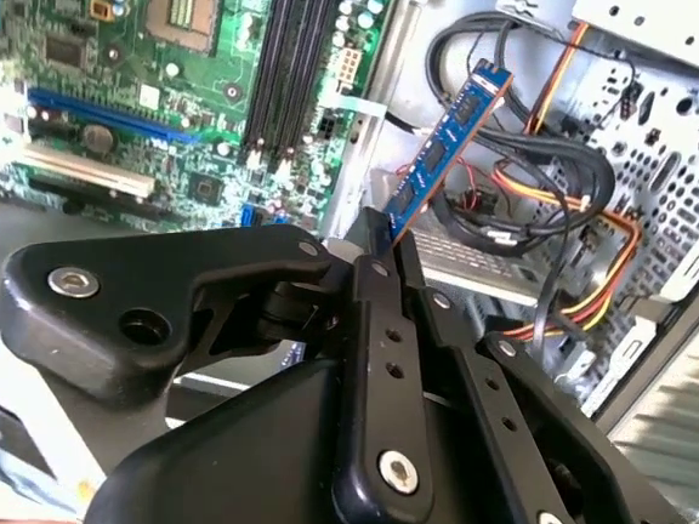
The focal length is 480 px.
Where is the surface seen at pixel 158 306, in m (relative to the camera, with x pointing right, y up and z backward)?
(-0.030, -0.007, -0.075)

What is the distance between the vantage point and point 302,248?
114 mm

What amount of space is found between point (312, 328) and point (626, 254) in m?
0.178

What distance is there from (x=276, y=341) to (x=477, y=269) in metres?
0.162

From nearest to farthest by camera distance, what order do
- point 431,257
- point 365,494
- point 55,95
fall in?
point 365,494 → point 431,257 → point 55,95

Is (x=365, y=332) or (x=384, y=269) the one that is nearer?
(x=365, y=332)

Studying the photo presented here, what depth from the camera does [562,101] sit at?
327 millimetres

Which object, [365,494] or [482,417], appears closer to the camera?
[365,494]

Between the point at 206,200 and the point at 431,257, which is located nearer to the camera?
the point at 431,257

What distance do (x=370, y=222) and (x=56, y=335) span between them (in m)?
0.099

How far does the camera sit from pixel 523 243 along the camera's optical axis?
27.2 cm

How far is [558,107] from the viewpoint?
0.329 m

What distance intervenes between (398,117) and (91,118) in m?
0.207

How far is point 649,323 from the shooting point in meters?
0.216

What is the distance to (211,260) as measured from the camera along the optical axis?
0.092 metres

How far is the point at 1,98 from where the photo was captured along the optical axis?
31.6cm

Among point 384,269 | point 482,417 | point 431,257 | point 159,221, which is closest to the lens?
point 482,417

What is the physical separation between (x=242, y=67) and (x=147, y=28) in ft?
0.196

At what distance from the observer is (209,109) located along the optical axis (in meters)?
0.318

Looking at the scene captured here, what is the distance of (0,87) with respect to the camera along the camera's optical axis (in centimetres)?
31.3

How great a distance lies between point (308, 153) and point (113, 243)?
25.9cm

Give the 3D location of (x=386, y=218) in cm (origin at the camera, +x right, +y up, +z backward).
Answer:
(1.2, 1.4, -15.6)

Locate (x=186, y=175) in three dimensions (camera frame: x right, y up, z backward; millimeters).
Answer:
(-115, 61, -340)
